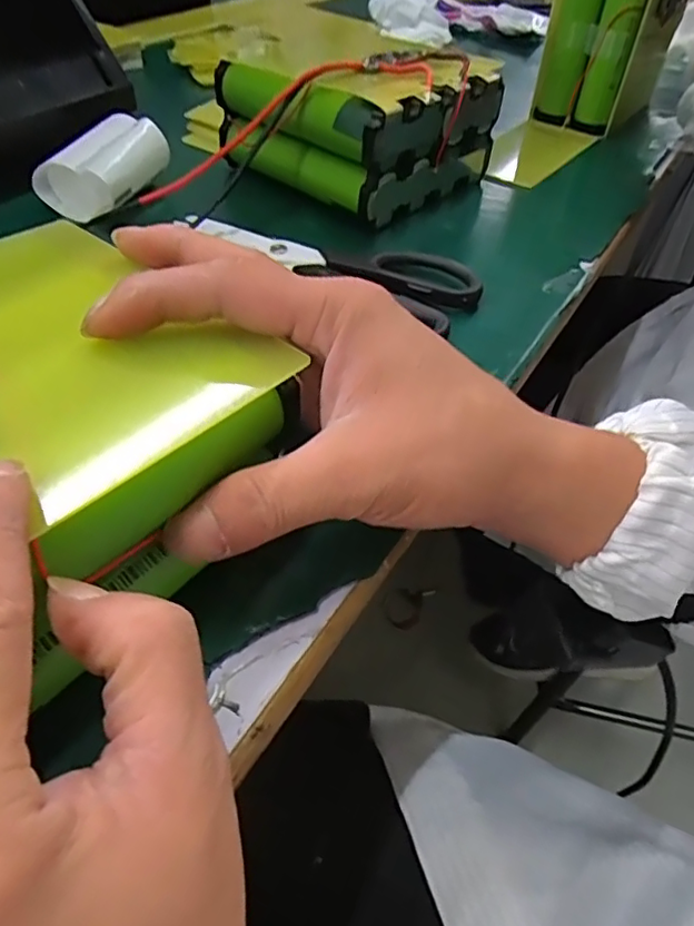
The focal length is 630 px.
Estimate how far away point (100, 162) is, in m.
0.381
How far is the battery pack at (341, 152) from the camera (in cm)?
43.4
